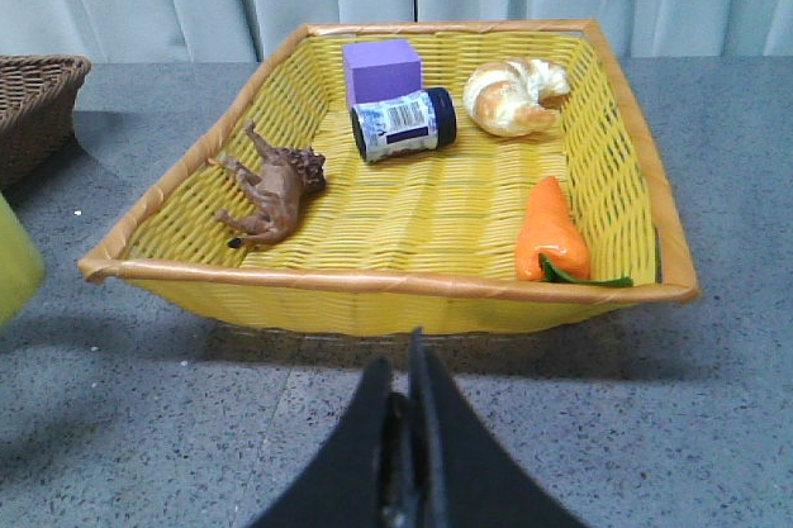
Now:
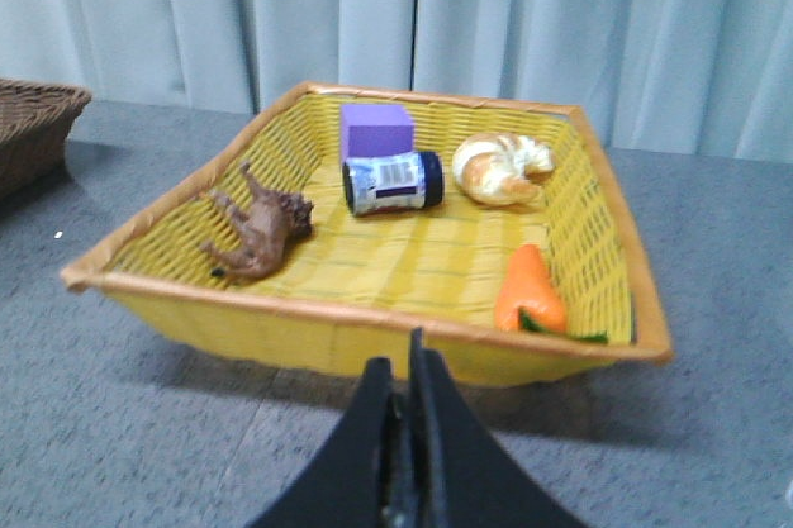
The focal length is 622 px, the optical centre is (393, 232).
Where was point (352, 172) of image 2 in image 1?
[361, 119]
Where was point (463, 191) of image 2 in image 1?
[477, 125]
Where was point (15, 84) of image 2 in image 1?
[15, 59]
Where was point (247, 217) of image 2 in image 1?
[258, 179]
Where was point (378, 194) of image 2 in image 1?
[389, 139]
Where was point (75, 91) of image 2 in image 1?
[73, 61]
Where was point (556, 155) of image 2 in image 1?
[573, 75]
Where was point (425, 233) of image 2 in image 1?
[440, 175]
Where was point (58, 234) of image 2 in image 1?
[78, 213]
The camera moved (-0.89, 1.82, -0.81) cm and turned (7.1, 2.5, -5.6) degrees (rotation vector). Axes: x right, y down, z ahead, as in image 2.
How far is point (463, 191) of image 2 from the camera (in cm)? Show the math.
Match in image 1: (477, 125)
Lens distortion: small
Without the rotation = (477, 125) rotated by (-7.1, -2.5, 5.6) degrees = (455, 211)
Parallax in y = 211 - 191 = 20 px
Pixels from centre = 211 - 232 = -21 px
Depth = (focal length * move down - pixels from centre * move ahead) / parallax = (622 * 1.82 - (-21) * (-0.81)) / 20 = (1132.04 - 17.01) / 20 = 1115.03 / 20 = 55.8 cm
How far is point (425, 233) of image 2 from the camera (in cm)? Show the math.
Match in image 1: (440, 175)
Lens distortion: small
Without the rotation = (440, 175) rotated by (-7.1, -2.5, 5.6) degrees = (414, 256)
Parallax in y = 256 - 233 = 23 px
Pixels from centre = 256 - 232 = 24 px
Depth = (focal length * move down - pixels from centre * move ahead) / parallax = (622 * 1.82 - 24 * (-0.81)) / 23 = (1132.04 - (-19.44)) / 23 = 1151.48 / 23 = 50.1 cm
